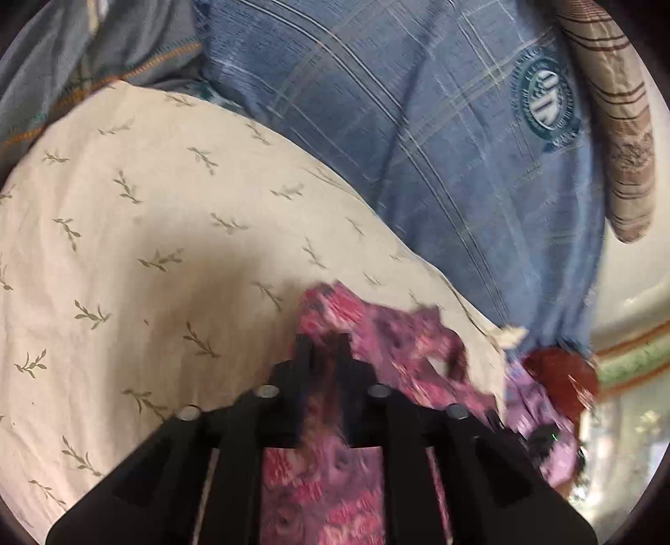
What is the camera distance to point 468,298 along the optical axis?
1.410ft

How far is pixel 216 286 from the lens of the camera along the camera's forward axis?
0.466 ft

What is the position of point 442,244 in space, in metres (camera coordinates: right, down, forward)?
(0.176, -0.047, 0.348)

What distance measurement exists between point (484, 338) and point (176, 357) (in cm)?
54.2

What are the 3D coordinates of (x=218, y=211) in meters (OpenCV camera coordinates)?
(-0.068, -0.042, 0.154)

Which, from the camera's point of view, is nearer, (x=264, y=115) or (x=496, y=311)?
(x=264, y=115)

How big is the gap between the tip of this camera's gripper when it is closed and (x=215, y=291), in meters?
0.069

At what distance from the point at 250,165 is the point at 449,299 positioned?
0.324 m

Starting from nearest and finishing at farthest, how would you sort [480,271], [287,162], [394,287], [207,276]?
[207,276] < [287,162] < [394,287] < [480,271]

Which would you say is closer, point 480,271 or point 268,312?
point 268,312

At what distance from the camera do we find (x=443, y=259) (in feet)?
1.208

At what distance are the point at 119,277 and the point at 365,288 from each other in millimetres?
188

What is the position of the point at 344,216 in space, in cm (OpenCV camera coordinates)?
(1.9, -5.4, 22.9)

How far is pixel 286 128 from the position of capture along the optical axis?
240mm

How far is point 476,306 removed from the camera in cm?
44.2

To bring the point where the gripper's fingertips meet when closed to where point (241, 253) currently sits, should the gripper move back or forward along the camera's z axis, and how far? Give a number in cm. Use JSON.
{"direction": "forward", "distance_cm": 2.8}

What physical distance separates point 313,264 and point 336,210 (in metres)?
0.061

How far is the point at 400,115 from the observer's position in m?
0.227

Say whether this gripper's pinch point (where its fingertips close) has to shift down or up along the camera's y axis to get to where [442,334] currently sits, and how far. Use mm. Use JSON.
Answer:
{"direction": "down", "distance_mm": 33}

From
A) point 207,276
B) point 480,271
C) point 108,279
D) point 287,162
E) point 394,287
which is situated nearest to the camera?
point 108,279

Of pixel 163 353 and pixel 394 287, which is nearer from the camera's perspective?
pixel 163 353

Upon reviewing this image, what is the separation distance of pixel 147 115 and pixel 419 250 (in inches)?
14.41

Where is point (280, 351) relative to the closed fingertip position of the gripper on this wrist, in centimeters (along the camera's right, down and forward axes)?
(-2.7, 1.3, 2.7)

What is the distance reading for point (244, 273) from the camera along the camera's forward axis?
0.157 metres

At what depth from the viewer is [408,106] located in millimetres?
220

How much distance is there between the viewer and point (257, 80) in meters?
0.197

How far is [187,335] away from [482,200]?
1.215 ft
